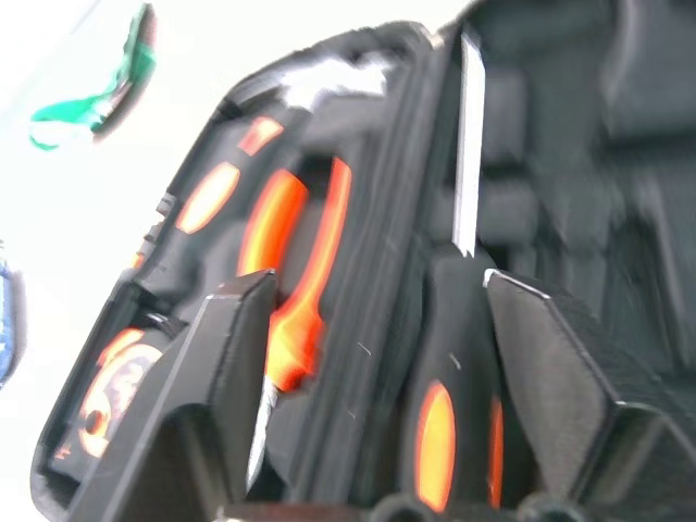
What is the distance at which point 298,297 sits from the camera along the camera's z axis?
0.152m

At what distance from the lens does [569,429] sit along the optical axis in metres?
0.067

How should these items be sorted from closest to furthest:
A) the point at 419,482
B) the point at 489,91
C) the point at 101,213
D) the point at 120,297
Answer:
the point at 419,482 → the point at 489,91 → the point at 120,297 → the point at 101,213

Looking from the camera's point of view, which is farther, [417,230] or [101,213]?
[101,213]

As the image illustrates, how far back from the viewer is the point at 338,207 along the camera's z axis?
0.161 m

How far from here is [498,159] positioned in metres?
0.146

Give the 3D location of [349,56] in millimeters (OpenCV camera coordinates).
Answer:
(1, -108, 221)

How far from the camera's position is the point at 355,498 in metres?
0.106

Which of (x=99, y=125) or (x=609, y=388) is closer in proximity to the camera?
(x=609, y=388)

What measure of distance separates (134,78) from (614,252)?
49.4 centimetres

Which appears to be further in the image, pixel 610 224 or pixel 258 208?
pixel 258 208

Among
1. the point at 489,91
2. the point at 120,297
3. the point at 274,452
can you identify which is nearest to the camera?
the point at 274,452

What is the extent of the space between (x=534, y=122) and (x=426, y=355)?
88mm

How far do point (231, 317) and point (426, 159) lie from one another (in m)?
0.103

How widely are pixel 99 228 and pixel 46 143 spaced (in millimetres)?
118

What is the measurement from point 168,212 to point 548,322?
0.195 meters

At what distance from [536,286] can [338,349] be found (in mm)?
59

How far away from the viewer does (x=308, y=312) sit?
0.470 ft

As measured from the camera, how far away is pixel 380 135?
6.78 inches

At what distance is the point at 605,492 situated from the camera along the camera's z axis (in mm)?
63

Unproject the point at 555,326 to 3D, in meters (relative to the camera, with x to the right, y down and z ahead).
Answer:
(0.036, 0.011, 0.073)

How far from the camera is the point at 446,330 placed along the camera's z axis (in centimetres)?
11.8

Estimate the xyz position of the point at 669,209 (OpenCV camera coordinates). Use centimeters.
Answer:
(8.1, -1.4, 10.7)
